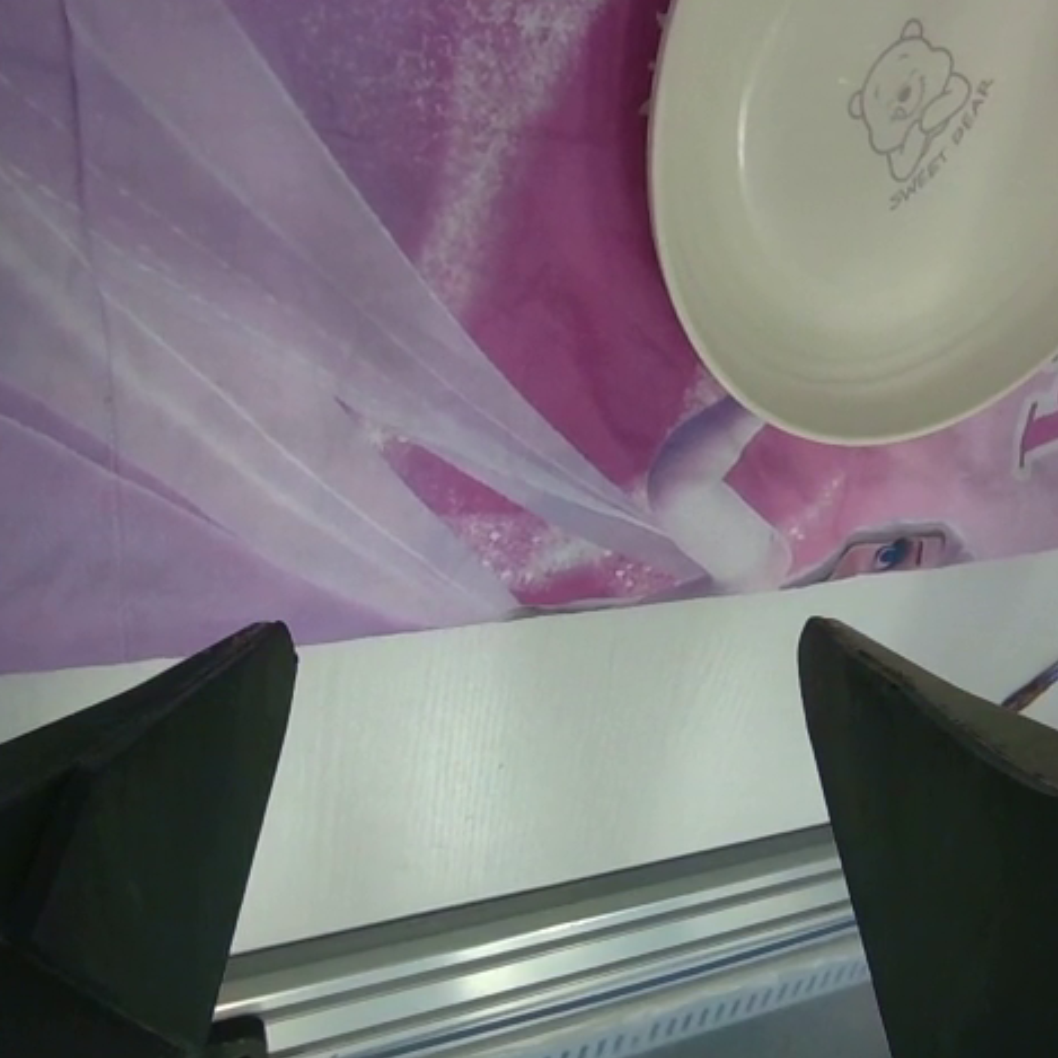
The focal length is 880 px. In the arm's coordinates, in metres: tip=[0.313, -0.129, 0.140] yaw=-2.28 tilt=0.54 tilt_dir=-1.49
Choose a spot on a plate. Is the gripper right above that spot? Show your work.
Plate: at (914, 177)
Going straight down, the gripper lands at: (383, 412)
Offset right in the image ≈ 0.169 m
Offset up in the image ≈ 0.052 m
Image right, in the arm's axes = (cos(yaw), sin(yaw)) = (cos(-2.28), sin(-2.28)) = (-0.651, -0.759)
Image up, in the arm's axes = (-sin(yaw), cos(yaw)) = (0.759, -0.651)
Move = offset right × image right + offset up × image up = 0.169 × (-0.651, -0.759) + 0.052 × (0.759, -0.651) = (-0.071, -0.162) m
New position = tip + move = (0.313, -0.129) + (-0.071, -0.162) = (0.242, -0.291) m
Distance to move = √((-0.071)² + (-0.162)²) = 0.177 m
Lined up (within 0.02 m)? 0.177 ≥ 0.02, so no
